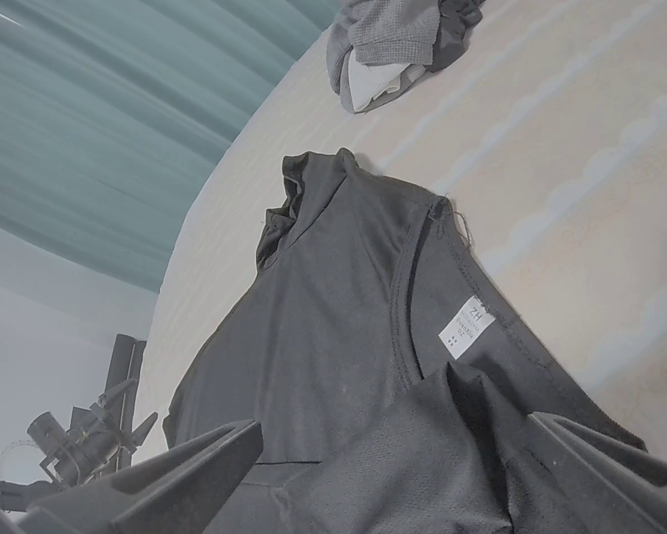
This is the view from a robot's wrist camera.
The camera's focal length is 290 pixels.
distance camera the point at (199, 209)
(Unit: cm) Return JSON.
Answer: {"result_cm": 123.8}
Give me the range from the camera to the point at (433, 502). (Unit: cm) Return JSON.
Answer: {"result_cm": 10.5}
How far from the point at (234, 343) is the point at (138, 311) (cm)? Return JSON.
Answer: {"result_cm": 257.0}
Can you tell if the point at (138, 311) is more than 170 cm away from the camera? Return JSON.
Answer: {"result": true}
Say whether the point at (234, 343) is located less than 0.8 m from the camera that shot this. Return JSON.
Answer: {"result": true}
